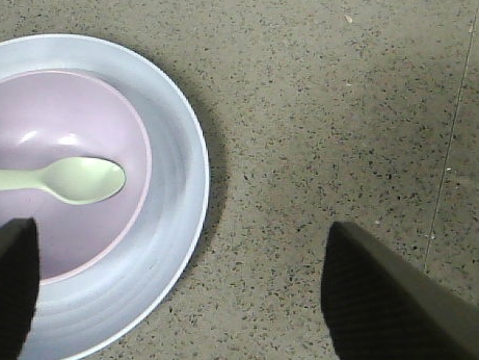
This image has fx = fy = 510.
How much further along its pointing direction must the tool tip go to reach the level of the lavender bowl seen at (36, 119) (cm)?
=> In the gripper's forward direction, the gap from the tips to the lavender bowl seen at (36, 119) measures 23.5 cm.
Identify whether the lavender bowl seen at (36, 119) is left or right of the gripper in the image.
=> Horizontally, the lavender bowl seen at (36, 119) is offset from the gripper to the left.
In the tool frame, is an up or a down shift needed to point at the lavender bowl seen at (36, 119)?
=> In the gripper's own frame, the vertical direction toward the lavender bowl seen at (36, 119) is down.
